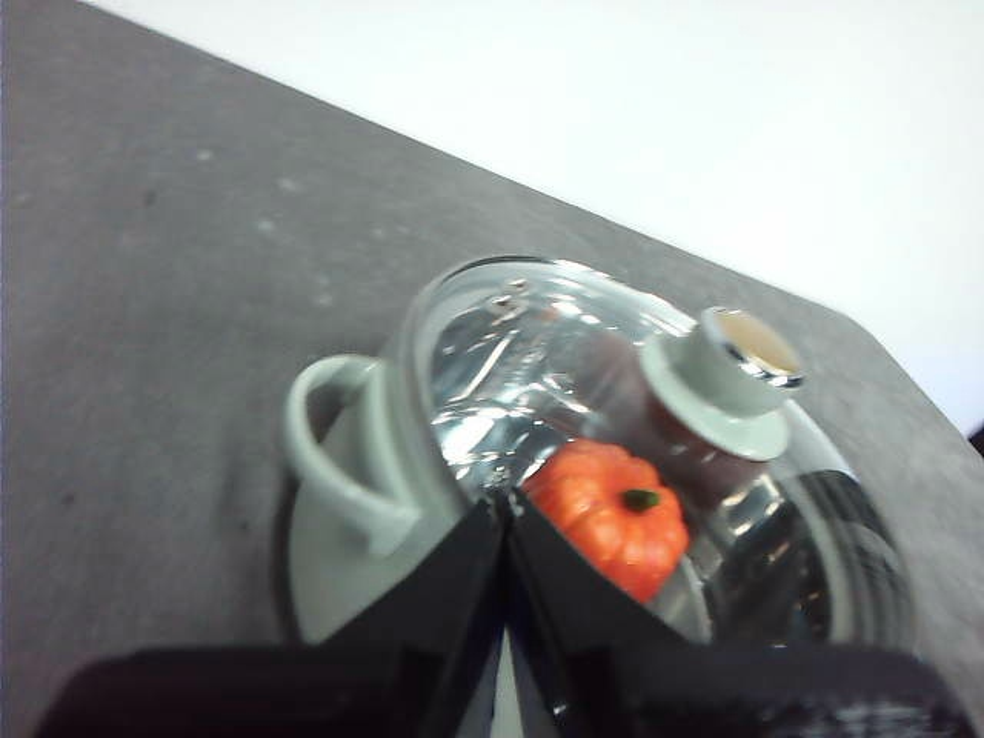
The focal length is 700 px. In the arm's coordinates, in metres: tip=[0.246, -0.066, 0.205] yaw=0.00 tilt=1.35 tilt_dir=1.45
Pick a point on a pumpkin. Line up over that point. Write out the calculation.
Pumpkin: pixel (614, 514)
Where the gripper would land: below the picture
Offset right in the picture: about 0.103 m
Offset up in the picture: about 0.122 m
Picture right, in the arm's axes = (cos(yaw), sin(yaw)) = (cos(0.00), sin(0.00)) = (1.000, 0.000)
Picture up, in the arm's axes = (-sin(yaw), cos(yaw)) = (0.000, 1.000)
Move = offset right * picture right + offset up * picture up = 0.103 * (1.000, 0.000) + 0.122 * (0.000, 1.000) = (0.103, 0.122) m
Target = tip + move = (0.246, -0.066) + (0.103, 0.122) = (0.349, 0.056) m
Length of the move = sqrt(0.103^2 + 0.122^2) = 0.160 m
Lined up to begin with (within 0.02 m)? 0.160 >= 0.02, so no
